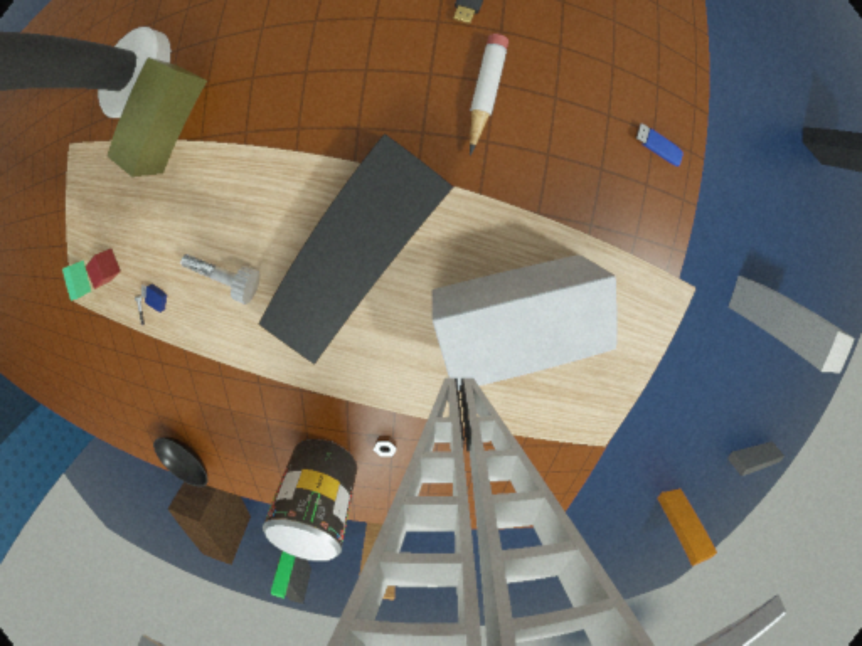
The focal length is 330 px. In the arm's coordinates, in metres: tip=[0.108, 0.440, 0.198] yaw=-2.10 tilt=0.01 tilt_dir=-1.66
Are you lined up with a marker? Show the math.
Marker: pixel (487, 84)
Going straight down, the gripper lands at: (444, 280)
Error right in the image ~ 0.026 m
Error up in the image ~ 0.143 m
Image right, in the arm's axes = (cos(yaw), sin(yaw)) = (cos(-2.10), sin(-2.10)) = (-0.505, -0.863)
Image up, in the arm's axes = (-sin(yaw), cos(yaw)) = (0.863, -0.505)
Move = error right * image right + error up * image up = 0.026 * (-0.505, -0.863) + 0.143 * (0.863, -0.505) = (0.110, -0.095) m
Goal = tip + move = (0.108, 0.440) + (0.110, -0.095) = (0.218, 0.345) m
Distance to move = sqrt(0.110**2 + (-0.095)**2) = 0.145 m
Lined up (within 0.02 m)? 0.145 >= 0.02, so no
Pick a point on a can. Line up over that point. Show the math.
Can: pixel (312, 500)
Going straight down, the gripper lands at: (444, 280)
Error right in the image ~ -0.113 m
Error up in the image ~ -0.167 m
Image right, in the arm's axes = (cos(yaw), sin(yaw)) = (cos(-2.10), sin(-2.10)) = (-0.505, -0.863)
Image up, in the arm's axes = (-sin(yaw), cos(yaw)) = (0.863, -0.505)
Move = error right * image right + error up * image up = -0.113 * (-0.505, -0.863) + (-0.167) * (0.863, -0.505) = (-0.087, 0.182) m
Goal = tip + move = (0.108, 0.440) + (-0.087, 0.182) = (0.021, 0.622) m
Distance to move = sqrt((-0.087)**2 + 0.182**2) = 0.202 m
Lined up before the move (within 0.02 m)? 0.202 >= 0.02, so no
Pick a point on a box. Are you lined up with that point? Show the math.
Box: pixel (526, 318)
Going straight down, the gripper lands at: (444, 280)
Error right in the image ~ 0.047 m
Error up in the image ~ -0.006 m
Image right, in the arm's axes = (cos(yaw), sin(yaw)) = (cos(-2.10), sin(-2.10)) = (-0.505, -0.863)
Image up, in the arm's axes = (-sin(yaw), cos(yaw)) = (0.863, -0.505)
Move = error right * image right + error up * image up = 0.047 * (-0.505, -0.863) + (-0.006) * (0.863, -0.505) = (-0.029, -0.038) m
Goal = tip + move = (0.108, 0.440) + (-0.029, -0.038) = (0.079, 0.402) m
Distance to move = sqrt((-0.029)**2 + (-0.038)**2) = 0.048 m
Lined up (within 0.02 m)? 0.048 >= 0.02, so no
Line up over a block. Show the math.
Block: pixel (352, 246)
Going straight down, the gripper lands at: (444, 280)
Error right in the image ~ -0.061 m
Error up in the image ~ 0.034 m
Image right, in the arm's axes = (cos(yaw), sin(yaw)) = (cos(-2.10), sin(-2.10)) = (-0.505, -0.863)
Image up, in the arm's axes = (-sin(yaw), cos(yaw)) = (0.863, -0.505)
Move = error right * image right + error up * image up = -0.061 * (-0.505, -0.863) + 0.034 * (0.863, -0.505) = (0.060, 0.035) m
Goal = tip + move = (0.108, 0.440) + (0.060, 0.035) = (0.168, 0.475) m
Distance to move = sqrt(0.060**2 + 0.035**2) = 0.069 m
Lined up before the move (within 0.02 m)? 0.069 >= 0.02, so no
